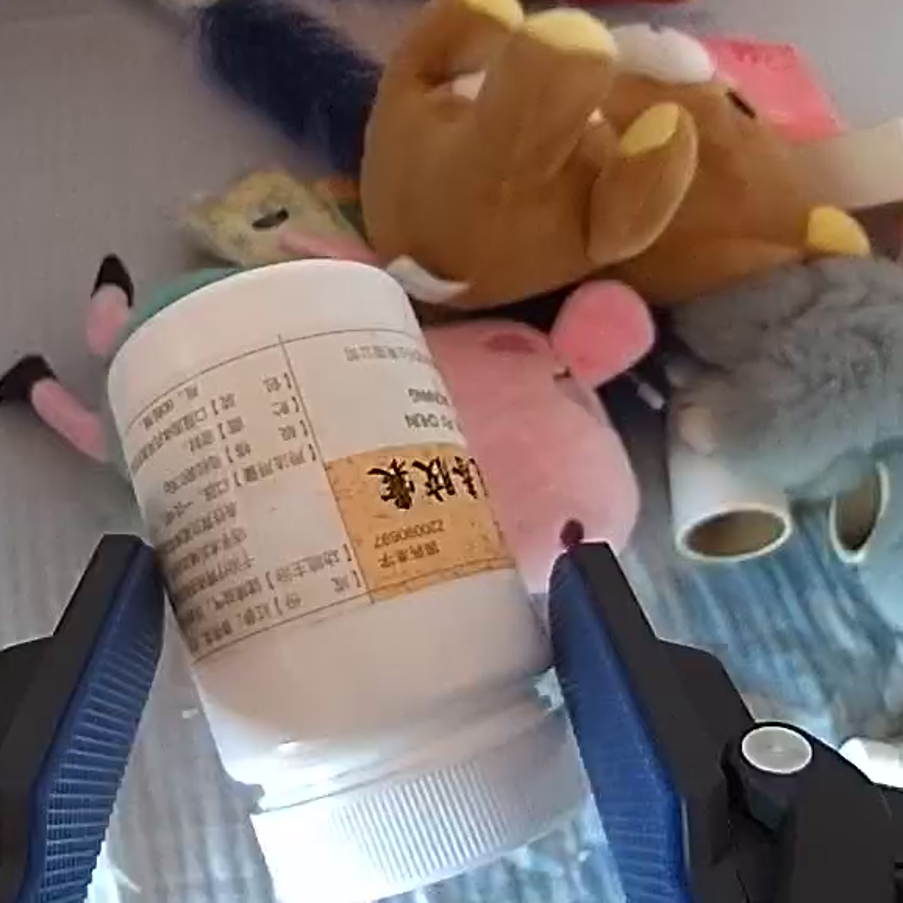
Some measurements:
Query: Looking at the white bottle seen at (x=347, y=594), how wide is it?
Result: ~40 millimetres
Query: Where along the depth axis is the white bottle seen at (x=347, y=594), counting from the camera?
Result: ~104 millimetres
